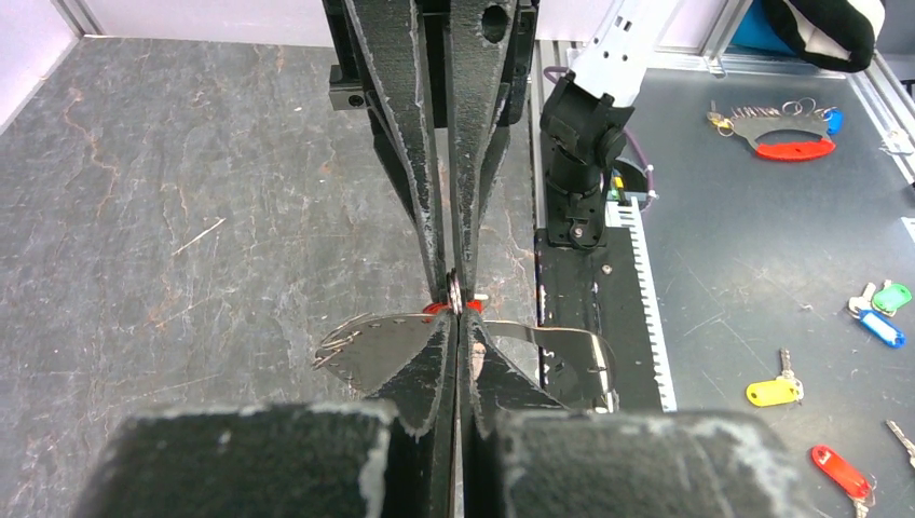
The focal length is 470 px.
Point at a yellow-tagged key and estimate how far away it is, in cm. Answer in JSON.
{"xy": [770, 393], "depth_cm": 45.4}
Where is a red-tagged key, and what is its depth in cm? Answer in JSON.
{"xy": [833, 464], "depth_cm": 42.2}
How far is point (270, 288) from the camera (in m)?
0.50
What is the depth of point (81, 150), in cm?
60.3
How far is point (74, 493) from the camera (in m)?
0.40
